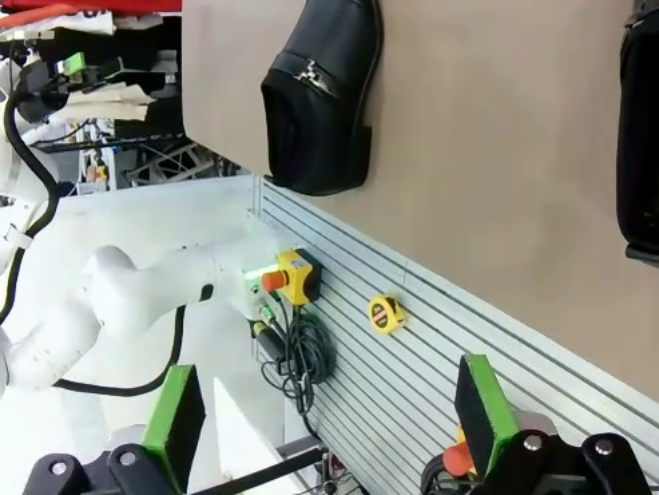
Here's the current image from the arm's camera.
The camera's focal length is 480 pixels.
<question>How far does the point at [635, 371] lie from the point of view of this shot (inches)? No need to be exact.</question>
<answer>12 inches.</answer>
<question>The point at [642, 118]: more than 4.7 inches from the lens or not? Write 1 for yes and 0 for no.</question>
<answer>1</answer>
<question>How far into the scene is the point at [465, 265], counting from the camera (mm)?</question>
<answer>425 millimetres.</answer>
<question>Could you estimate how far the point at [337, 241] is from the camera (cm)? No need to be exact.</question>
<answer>85 centimetres.</answer>
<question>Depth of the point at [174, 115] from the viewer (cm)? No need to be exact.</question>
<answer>250 centimetres.</answer>
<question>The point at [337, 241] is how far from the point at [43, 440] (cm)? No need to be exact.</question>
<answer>153 centimetres.</answer>
